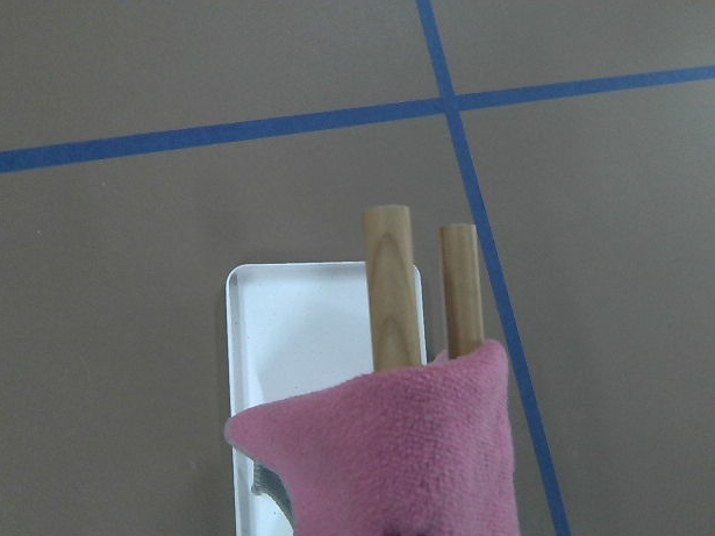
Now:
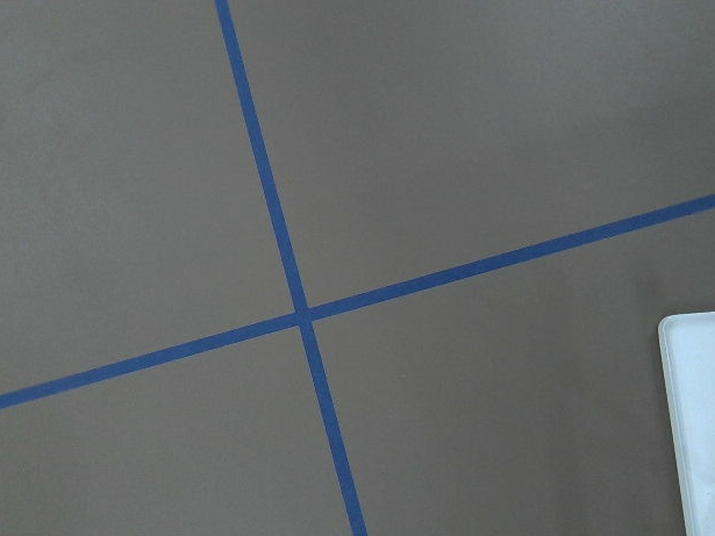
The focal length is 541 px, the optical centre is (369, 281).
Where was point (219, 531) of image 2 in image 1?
out of view
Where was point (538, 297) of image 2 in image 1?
[48, 227]
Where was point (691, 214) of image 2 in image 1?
[292, 134]
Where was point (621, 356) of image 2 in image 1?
[173, 321]
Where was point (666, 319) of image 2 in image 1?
[240, 270]
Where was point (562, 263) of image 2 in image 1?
[94, 179]
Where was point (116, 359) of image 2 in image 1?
out of view
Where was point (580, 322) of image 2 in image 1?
[114, 270]
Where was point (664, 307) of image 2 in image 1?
[243, 255]
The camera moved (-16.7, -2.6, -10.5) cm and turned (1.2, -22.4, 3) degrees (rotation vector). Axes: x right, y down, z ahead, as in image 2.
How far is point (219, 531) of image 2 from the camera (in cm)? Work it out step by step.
Same point in image 1: out of view, so can't triangulate
Depth ≈ 38.4 cm
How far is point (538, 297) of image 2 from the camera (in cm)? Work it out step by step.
Same point in image 1: (48, 227)
Lens distortion: small
With the camera's turn undone = (48, 227) rotated by (-1.2, 22.4, -3) degrees = (289, 254)
Parallax in x = 289 - 538 = -249 px
Pixels from centre = 289 - 369 = -80 px
Depth = (focal length · move right - pixels from centre · move ahead) / parallax = (541 · (-16.7) - (-80) · (-10.5)) / (-249) = (-9034.7 - 840) / (-249) = -9874.7 / (-249) = 39.7 cm
